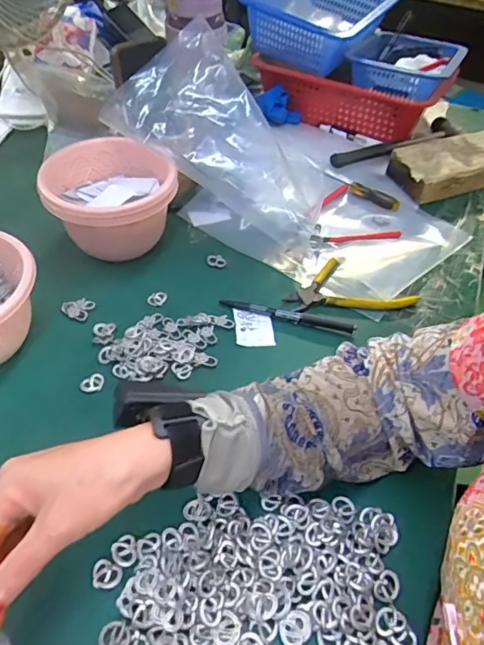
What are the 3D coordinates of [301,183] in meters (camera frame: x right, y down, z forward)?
(0.081, -0.189, 0.649)

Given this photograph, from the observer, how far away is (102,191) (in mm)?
583

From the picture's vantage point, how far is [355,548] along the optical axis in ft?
1.235

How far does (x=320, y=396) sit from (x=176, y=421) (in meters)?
0.113

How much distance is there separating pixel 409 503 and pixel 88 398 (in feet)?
0.982

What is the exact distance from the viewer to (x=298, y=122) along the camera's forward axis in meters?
0.818

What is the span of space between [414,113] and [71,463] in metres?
0.706

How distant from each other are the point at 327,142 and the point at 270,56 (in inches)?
6.86

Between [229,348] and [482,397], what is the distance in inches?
10.07

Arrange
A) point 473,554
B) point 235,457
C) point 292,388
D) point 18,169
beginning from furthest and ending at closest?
point 18,169 > point 292,388 > point 235,457 > point 473,554

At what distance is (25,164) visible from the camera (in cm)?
70.6

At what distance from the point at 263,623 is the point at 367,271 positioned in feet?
1.346

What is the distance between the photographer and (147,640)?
33.5cm

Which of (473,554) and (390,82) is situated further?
(390,82)

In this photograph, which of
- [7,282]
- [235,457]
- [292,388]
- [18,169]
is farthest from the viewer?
[18,169]

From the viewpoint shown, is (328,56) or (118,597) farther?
(328,56)

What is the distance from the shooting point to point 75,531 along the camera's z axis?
278 millimetres

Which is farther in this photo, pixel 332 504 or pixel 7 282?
pixel 7 282

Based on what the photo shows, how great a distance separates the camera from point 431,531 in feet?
1.267

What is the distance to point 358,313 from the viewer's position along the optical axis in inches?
21.71

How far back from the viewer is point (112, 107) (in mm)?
527

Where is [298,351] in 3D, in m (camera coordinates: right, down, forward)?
(0.059, 0.030, 0.513)

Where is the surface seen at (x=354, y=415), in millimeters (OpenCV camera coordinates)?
(85, 70, 368)
